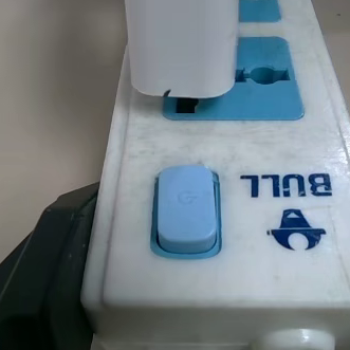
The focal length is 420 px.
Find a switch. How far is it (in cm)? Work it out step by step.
Pixel: (186, 211)
Opposite edges: (156, 209), (217, 209)
Apparent span = 217 - 156 = 61 px
Actual span ≈ 1.1 cm
Depth = focal length · actual span / apparent span = 420 · 1.1 / 61 = 7.6 cm
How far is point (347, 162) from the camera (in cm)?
8.9
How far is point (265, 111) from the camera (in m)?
0.097
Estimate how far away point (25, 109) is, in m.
0.146
